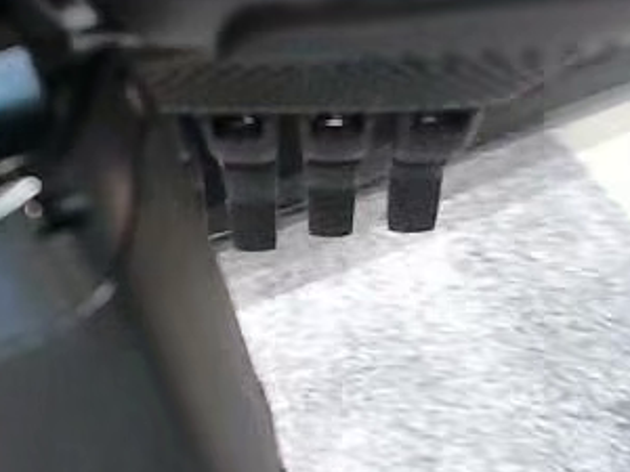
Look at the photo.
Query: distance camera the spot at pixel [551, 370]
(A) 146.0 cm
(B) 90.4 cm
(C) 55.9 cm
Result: (C) 55.9 cm
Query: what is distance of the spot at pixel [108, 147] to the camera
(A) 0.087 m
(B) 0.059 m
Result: (B) 0.059 m
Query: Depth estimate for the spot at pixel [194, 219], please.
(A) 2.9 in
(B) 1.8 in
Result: (A) 2.9 in
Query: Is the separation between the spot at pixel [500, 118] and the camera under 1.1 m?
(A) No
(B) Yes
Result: (B) Yes
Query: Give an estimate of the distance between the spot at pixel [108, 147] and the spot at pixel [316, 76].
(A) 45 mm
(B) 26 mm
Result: (B) 26 mm
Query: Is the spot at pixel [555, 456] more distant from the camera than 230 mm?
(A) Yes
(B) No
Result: (A) Yes
